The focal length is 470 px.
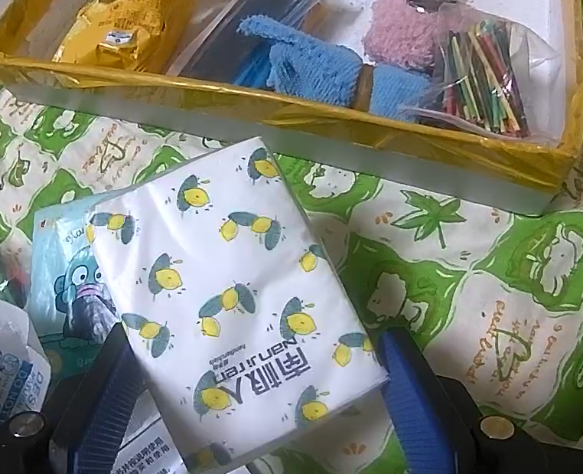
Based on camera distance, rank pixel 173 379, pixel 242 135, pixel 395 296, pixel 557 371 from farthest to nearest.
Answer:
1. pixel 242 135
2. pixel 395 296
3. pixel 557 371
4. pixel 173 379

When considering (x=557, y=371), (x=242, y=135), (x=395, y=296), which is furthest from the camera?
(x=242, y=135)

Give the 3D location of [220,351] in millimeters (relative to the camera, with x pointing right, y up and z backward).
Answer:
(-16, -26, -105)

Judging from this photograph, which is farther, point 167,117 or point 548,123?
point 167,117

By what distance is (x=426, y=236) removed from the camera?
164 millimetres

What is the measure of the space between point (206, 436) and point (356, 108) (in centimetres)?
12.0

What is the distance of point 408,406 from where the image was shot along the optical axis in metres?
0.095

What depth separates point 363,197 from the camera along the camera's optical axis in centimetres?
17.5

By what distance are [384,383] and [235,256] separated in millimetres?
48

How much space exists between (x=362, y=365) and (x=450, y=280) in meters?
0.058

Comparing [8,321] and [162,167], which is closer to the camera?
[8,321]

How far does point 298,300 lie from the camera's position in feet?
0.364

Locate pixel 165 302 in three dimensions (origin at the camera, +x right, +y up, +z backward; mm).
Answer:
(-30, -16, -108)

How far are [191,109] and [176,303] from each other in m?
0.096

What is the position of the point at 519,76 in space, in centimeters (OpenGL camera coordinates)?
(8.1, 5.5, -14.4)

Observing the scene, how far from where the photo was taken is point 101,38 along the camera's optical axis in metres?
0.204

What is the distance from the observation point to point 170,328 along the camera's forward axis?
0.348 feet

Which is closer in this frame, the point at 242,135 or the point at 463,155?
the point at 463,155

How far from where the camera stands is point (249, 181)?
0.119m

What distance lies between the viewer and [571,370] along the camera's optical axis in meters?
0.126

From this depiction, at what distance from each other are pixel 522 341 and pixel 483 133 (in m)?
0.070

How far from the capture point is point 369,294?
15.9 centimetres

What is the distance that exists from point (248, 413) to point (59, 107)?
207 mm
